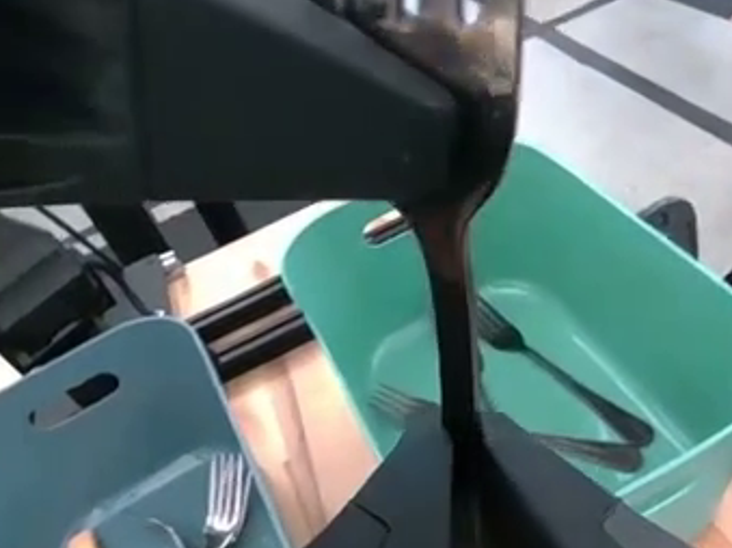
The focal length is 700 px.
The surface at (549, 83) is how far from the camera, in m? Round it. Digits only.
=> 2.40
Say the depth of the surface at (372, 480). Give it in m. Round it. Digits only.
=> 0.08
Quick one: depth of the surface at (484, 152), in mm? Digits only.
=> 87
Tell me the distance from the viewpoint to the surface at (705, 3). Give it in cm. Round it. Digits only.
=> 249
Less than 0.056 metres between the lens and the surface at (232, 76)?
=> nope
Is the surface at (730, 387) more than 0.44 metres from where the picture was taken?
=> nope
